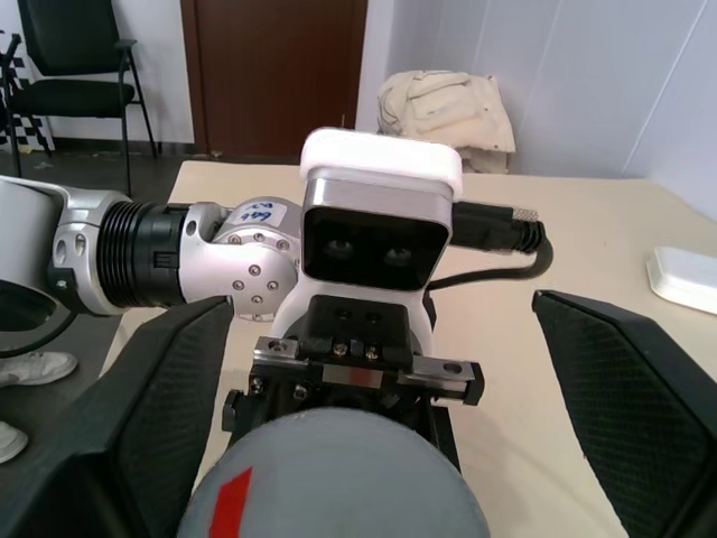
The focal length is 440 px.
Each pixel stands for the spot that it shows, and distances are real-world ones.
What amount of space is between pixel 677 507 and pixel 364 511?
4.3 cm

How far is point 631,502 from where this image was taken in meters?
0.069

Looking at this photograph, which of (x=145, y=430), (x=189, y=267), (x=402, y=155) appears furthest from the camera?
(x=189, y=267)

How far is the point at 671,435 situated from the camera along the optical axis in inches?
2.43

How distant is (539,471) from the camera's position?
0.291 m

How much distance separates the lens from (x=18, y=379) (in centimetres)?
115.0

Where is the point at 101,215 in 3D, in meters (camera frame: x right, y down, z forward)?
(-0.119, -0.023, 0.209)

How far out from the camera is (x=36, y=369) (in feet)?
3.821

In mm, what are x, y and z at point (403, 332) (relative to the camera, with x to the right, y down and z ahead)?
(16, 22, 142)

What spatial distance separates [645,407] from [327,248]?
0.286 feet

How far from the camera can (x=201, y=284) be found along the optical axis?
212mm

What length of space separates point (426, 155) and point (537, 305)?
50mm

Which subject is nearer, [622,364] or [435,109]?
[622,364]

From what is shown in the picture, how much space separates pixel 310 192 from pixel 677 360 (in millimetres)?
86

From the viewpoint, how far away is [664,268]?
18.79 inches

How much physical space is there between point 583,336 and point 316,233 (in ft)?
0.235

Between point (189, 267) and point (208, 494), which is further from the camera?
point (189, 267)

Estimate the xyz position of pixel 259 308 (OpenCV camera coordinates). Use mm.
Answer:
(-46, 22, 221)

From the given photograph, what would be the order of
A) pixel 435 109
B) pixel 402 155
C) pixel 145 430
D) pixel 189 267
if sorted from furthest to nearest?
pixel 435 109 > pixel 189 267 > pixel 402 155 > pixel 145 430

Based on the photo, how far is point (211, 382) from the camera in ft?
0.287

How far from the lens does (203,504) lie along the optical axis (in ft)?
0.216

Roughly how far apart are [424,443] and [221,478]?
3.6 cm

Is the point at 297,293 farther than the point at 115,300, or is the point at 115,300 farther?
the point at 115,300
